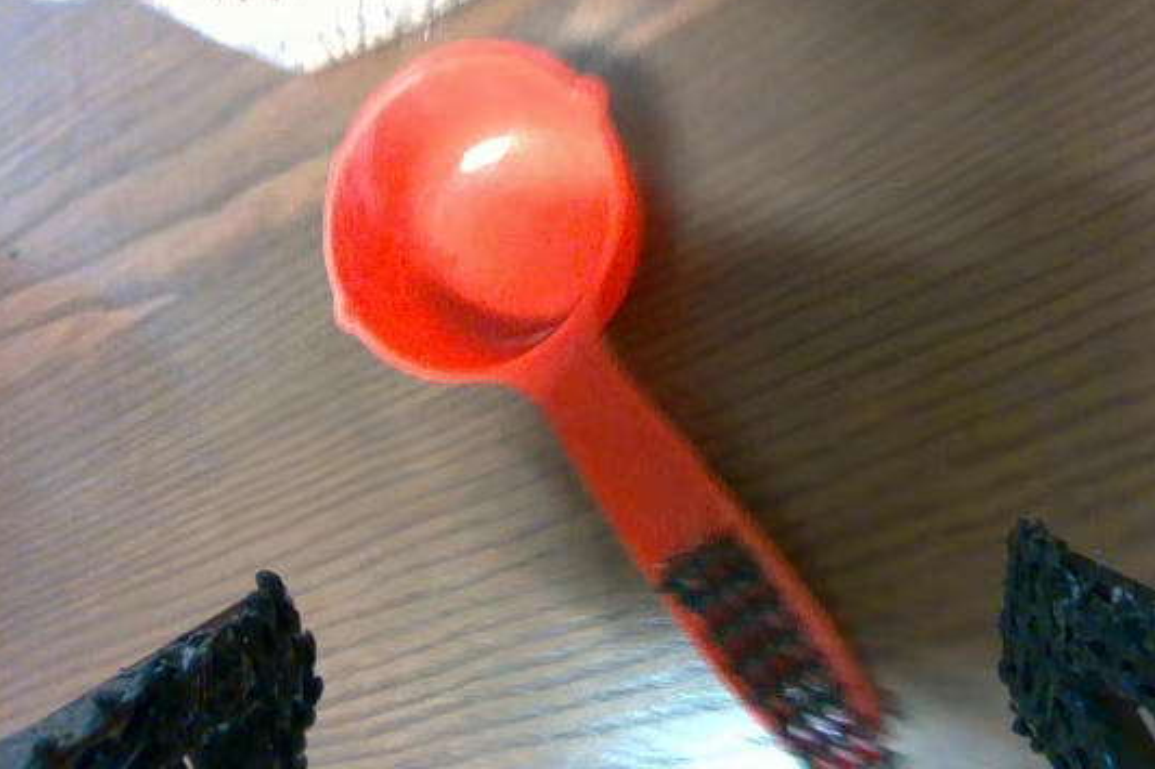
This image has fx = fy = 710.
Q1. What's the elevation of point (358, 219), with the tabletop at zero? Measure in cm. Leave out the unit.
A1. 2.7

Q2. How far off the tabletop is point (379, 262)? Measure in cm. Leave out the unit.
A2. 2.1

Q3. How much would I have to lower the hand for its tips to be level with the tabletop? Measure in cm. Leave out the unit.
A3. 4.7

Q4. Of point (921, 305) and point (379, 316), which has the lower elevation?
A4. point (921, 305)

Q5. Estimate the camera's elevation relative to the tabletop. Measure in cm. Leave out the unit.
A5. 14.1

